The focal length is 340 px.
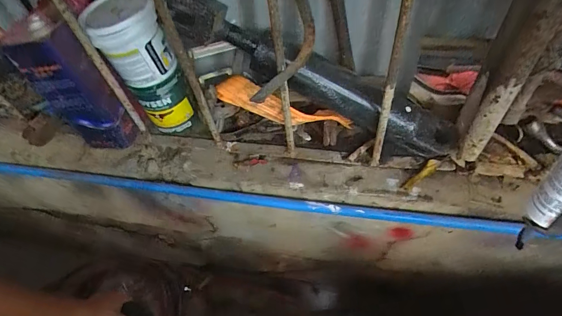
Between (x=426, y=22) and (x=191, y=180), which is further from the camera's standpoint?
(x=191, y=180)

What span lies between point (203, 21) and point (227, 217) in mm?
454

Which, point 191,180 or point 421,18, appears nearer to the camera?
point 421,18

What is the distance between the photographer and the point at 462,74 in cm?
64.0

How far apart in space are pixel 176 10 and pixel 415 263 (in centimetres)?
81.1

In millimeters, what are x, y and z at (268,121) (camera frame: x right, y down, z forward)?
(-25, -70, 660)

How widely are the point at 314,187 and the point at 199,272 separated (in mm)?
888

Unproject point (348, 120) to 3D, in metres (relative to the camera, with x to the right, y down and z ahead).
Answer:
(0.127, -0.071, 0.639)

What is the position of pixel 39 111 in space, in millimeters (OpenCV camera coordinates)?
(-535, -102, 753)

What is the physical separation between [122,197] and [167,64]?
0.399 m

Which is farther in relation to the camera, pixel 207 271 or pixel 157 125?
pixel 207 271

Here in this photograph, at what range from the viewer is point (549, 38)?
40.2 cm

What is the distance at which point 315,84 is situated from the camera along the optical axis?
1.882ft

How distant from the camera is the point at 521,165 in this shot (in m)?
0.616

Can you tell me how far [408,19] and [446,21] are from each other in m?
0.288

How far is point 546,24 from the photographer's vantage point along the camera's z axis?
0.381 metres

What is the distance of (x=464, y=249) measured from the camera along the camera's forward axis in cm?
74.6

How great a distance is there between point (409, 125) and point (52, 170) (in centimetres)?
73.6

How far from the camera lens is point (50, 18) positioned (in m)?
0.525

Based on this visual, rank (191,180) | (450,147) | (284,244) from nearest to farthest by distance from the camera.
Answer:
(450,147) < (191,180) < (284,244)

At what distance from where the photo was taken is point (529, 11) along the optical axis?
40.5 centimetres

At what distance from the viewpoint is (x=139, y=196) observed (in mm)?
824

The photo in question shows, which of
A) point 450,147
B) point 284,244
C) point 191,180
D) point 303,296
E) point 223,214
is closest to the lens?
point 450,147
